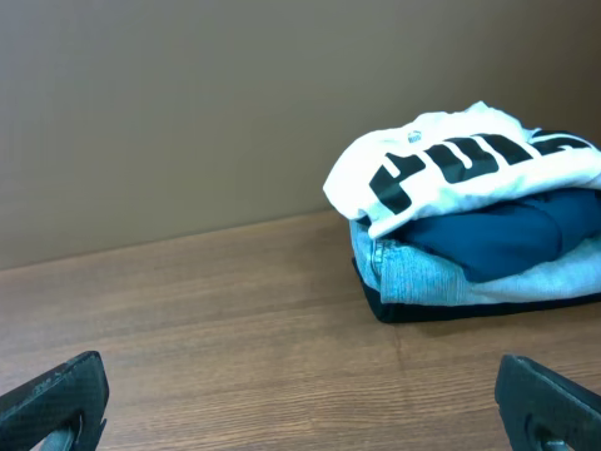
gripper pushed 14 cm where it points... still short of the white cloth at column 407, row 176?
Options: Yes | No
Yes

am i left of the white cloth at column 407, row 176
Options: No | Yes
Yes

